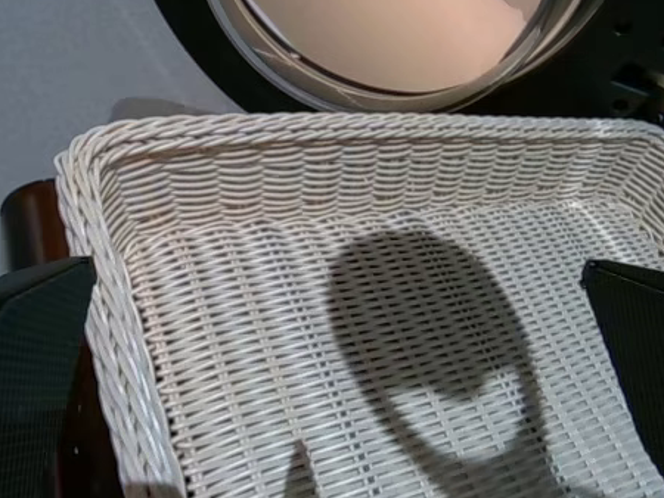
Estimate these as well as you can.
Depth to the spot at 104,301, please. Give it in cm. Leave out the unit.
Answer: 20.0
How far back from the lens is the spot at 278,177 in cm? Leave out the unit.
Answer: 31.1
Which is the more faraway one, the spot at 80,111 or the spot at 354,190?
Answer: spot at 80,111
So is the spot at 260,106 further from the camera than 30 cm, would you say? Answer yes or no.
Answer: Yes.
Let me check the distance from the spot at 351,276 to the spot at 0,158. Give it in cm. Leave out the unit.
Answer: 52.8
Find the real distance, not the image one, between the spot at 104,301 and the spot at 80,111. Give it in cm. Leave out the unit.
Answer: 60.9
